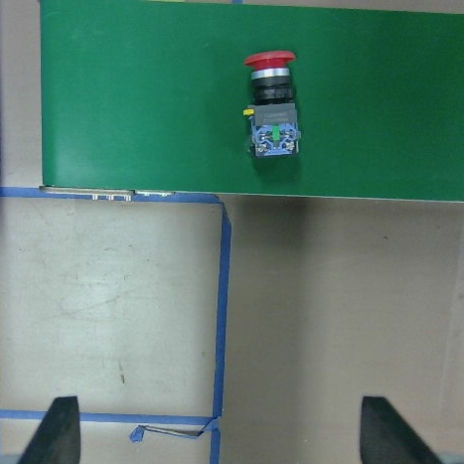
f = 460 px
the red-capped button left-right relation to gripper: Right
jaw tips to the red-capped button forward along the approach axis: 218 mm
